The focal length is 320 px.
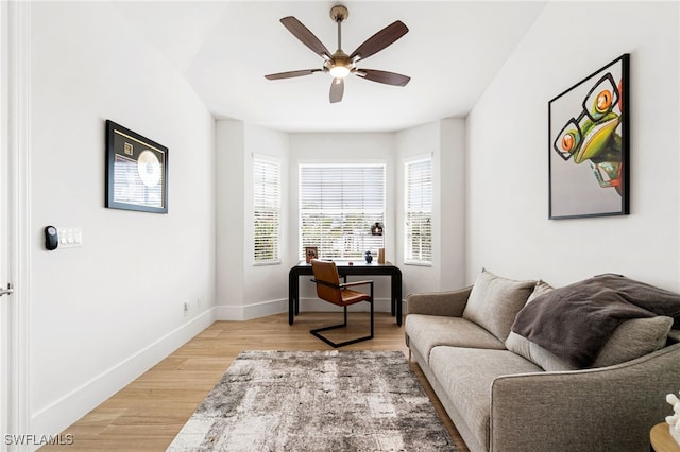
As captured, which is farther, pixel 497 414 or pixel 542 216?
pixel 542 216

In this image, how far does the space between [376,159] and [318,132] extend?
0.97 metres

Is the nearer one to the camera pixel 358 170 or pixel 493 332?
pixel 493 332

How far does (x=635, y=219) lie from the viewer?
1599 millimetres

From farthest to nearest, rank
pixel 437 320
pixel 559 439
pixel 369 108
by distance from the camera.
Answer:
pixel 369 108 > pixel 437 320 > pixel 559 439

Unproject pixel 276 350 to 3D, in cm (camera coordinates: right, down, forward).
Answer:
(-62, 123, 317)

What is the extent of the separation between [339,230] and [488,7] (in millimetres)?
3245

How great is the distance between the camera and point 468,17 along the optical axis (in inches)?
99.4

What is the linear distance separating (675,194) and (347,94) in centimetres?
290

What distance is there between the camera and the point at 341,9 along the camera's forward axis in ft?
7.75

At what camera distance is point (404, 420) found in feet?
6.57

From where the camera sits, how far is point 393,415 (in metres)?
2.06

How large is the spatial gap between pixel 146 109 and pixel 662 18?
132 inches

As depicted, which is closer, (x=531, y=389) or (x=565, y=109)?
(x=531, y=389)

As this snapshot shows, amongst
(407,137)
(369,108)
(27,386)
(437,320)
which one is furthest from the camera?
(407,137)

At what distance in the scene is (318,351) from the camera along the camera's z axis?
10.3ft

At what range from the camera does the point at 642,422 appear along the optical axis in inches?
47.7

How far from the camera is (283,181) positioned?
15.6ft

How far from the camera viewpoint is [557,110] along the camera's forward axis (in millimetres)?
2191

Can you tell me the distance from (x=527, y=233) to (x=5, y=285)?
11.1 ft

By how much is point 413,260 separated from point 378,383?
7.90 ft

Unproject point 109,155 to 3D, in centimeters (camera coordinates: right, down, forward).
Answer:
(-163, -50, 227)

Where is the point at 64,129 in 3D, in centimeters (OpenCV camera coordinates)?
(-165, -58, 192)
